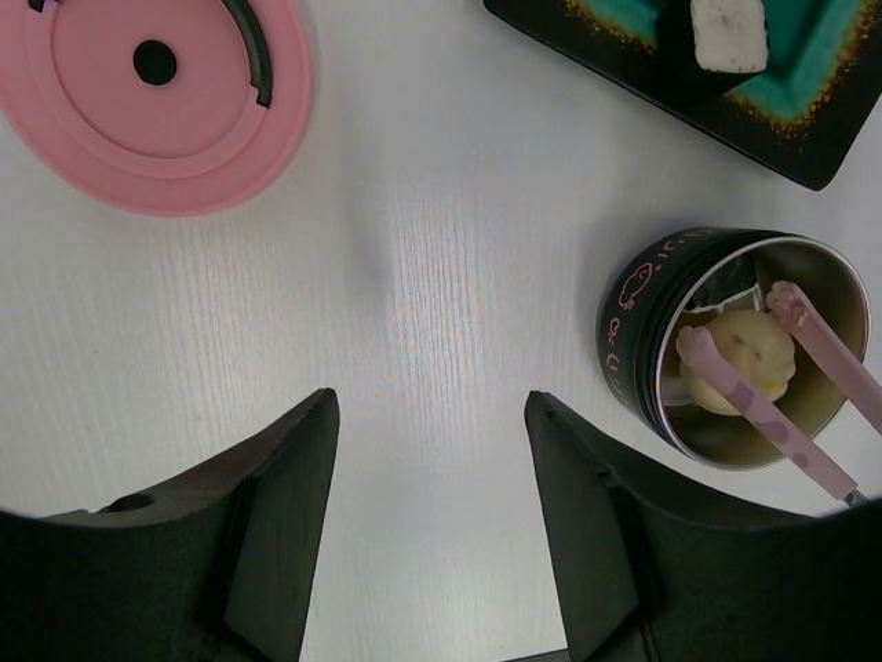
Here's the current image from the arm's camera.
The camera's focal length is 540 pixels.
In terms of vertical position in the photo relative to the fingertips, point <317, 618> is further down.
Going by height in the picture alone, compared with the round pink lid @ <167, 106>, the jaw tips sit lower.
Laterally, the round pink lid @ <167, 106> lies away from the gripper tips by 4 in left.
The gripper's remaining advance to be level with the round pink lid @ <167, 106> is 5 in.
